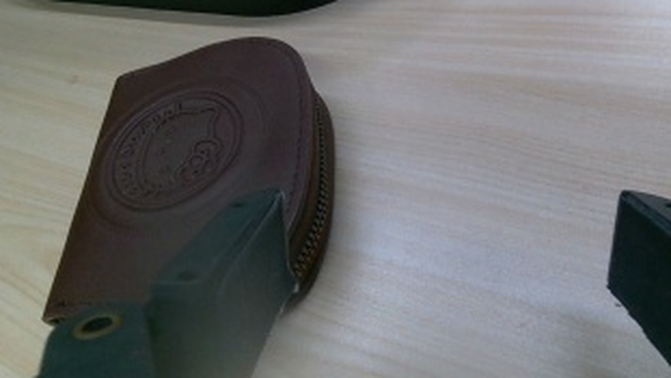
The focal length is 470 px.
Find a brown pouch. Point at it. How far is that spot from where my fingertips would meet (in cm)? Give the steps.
Where the fingertips would meet: pixel (443, 223), depth: about 11.2 cm
Brown pouch: pixel (214, 132), depth: about 15.6 cm
Forward = object depth - fingertip depth = 15.6 - 11.2 = 4.4 cm
Right of the fingertips: about -7.3 cm
Down from the fingertips: about -2.7 cm
Distance = sqrt(forward^2 + right^2 + down^2) = sqrt(4.4^2 + (-7.3)^2 + (-2.7)^2) = 8.9 cm
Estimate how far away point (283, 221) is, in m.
0.093
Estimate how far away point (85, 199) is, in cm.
15.3
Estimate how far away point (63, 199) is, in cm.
19.2
